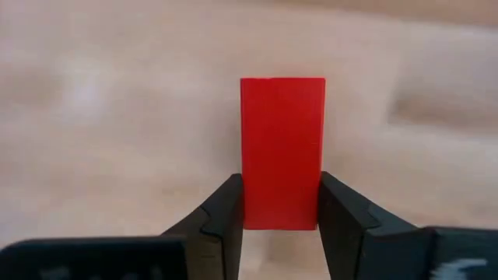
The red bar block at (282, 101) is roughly 2.9 cm across.
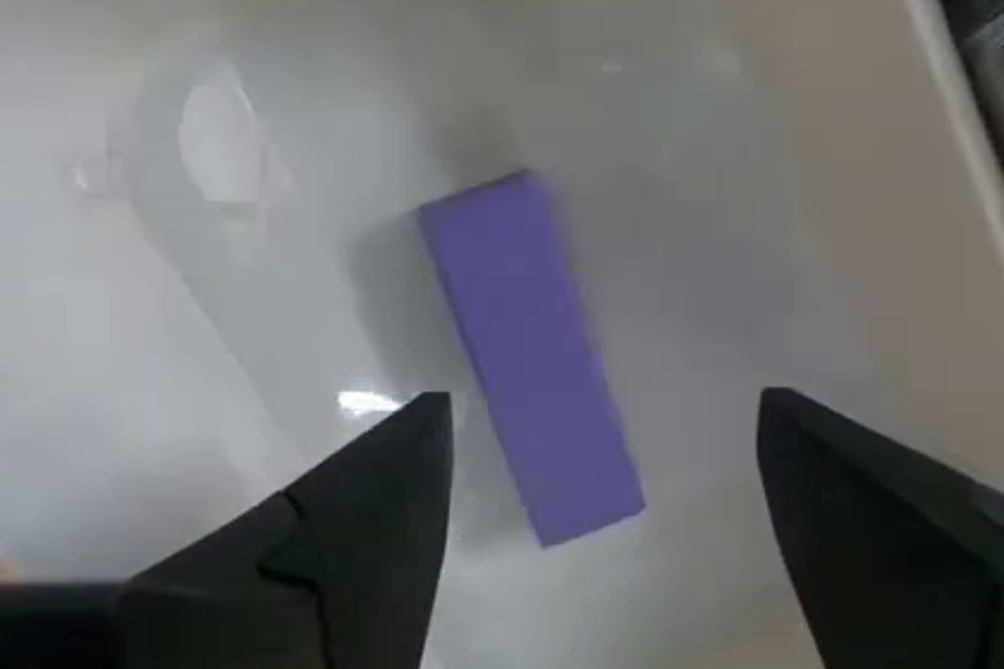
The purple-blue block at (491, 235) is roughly 2.4 cm across.
